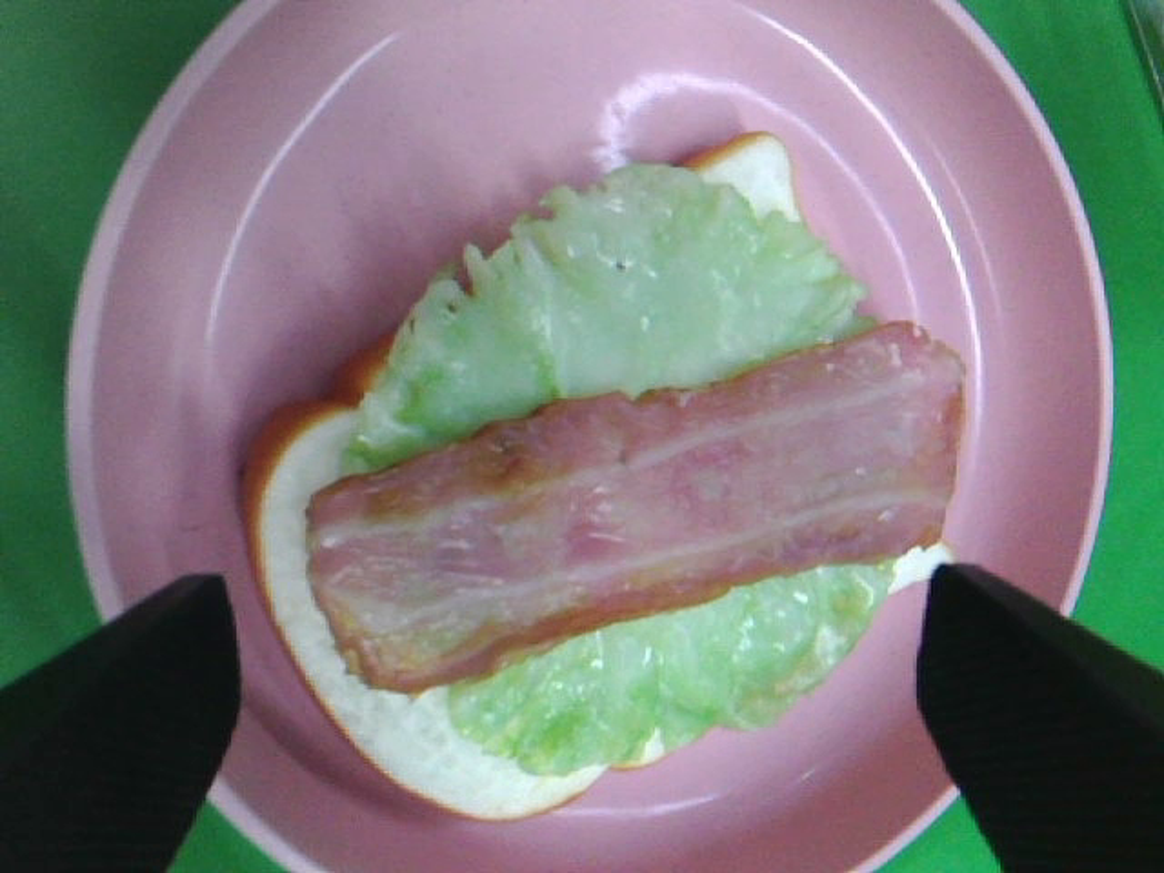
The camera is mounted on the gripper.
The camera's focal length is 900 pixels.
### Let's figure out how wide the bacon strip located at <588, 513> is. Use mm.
Looks like 44mm.

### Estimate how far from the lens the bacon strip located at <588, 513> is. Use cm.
Roughly 16.8cm.

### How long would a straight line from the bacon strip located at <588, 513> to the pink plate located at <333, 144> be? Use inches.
Looks like 3.3in.

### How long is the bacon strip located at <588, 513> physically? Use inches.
Best guess, 5.3in.

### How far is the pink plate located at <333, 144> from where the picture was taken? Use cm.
The camera is 16.6cm from the pink plate located at <333, 144>.

